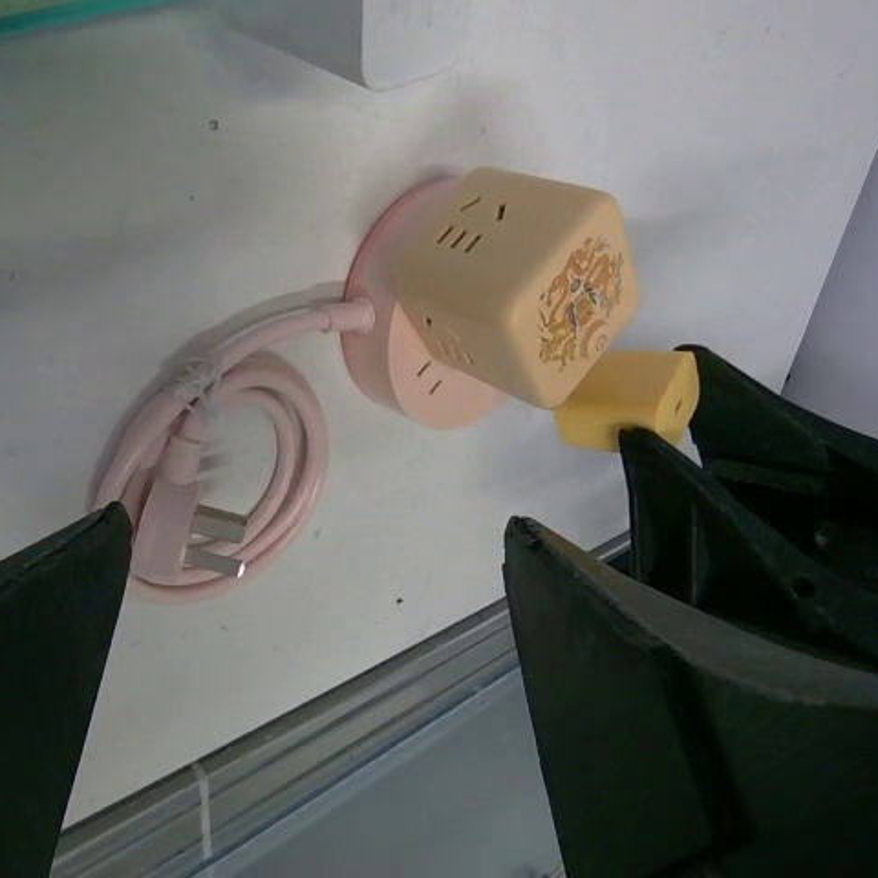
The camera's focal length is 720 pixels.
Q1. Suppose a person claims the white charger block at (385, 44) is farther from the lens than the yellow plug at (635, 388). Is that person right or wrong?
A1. Wrong.

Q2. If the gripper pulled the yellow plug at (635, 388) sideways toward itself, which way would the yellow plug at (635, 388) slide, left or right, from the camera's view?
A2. Left.

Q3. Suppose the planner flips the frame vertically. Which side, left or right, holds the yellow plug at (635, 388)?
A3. Right.

